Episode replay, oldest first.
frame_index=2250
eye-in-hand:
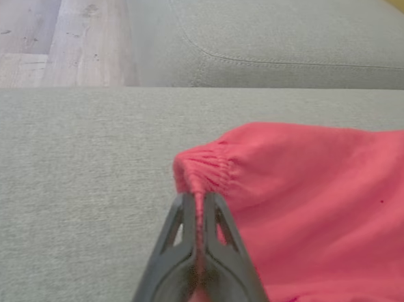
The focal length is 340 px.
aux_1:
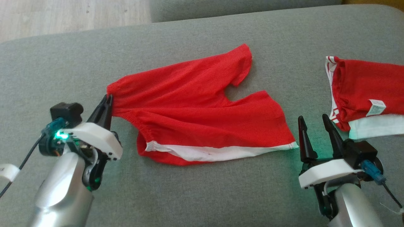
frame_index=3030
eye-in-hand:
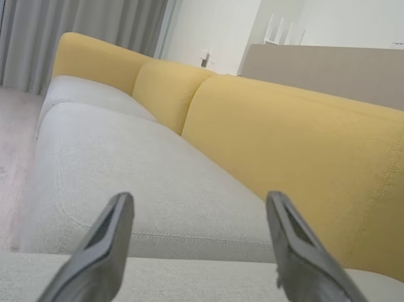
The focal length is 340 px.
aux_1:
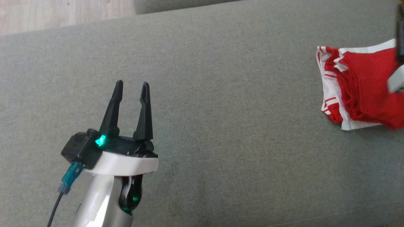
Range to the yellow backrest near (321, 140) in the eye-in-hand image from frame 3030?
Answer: 0.851 metres.
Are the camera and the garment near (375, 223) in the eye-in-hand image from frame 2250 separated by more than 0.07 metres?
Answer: Yes.
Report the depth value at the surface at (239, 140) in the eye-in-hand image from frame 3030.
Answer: 1.188 metres.
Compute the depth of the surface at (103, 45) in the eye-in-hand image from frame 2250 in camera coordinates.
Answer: 1.142 metres.
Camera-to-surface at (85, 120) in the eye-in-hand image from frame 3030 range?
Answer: 1.109 metres.
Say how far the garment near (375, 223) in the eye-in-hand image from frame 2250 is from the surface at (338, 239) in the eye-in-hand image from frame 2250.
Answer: 0.024 metres.
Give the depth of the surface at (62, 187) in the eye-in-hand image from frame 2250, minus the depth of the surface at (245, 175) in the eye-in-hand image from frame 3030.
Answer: -0.899 metres.
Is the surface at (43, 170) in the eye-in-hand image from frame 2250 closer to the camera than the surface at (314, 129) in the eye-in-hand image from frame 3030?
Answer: Yes.
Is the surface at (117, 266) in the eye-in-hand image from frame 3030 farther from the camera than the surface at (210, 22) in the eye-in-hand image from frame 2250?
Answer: No.
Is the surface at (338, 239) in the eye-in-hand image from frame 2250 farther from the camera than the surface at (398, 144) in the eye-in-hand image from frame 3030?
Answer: No.
